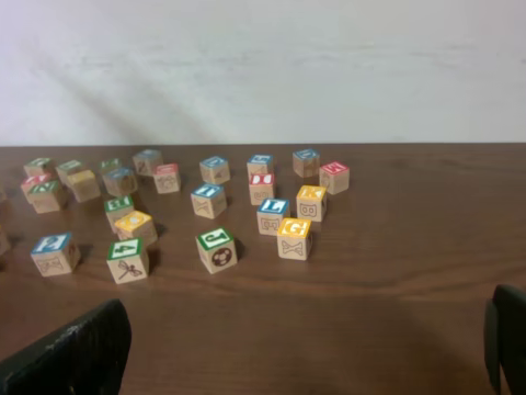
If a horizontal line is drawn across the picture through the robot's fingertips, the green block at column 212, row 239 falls above it.
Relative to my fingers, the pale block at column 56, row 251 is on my left.
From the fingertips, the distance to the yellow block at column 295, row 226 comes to 26.3 centimetres.
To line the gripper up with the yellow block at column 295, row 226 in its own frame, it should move 0.7 centimetres left and 10.6 centimetres down.
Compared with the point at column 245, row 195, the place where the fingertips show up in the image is lower.
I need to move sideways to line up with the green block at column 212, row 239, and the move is 8.8 centimetres left.
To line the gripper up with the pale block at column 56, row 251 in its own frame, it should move 23.9 centimetres left and 12.1 centimetres down.
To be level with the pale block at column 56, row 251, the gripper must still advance 21.6 centimetres.
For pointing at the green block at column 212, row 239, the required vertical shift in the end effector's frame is down.
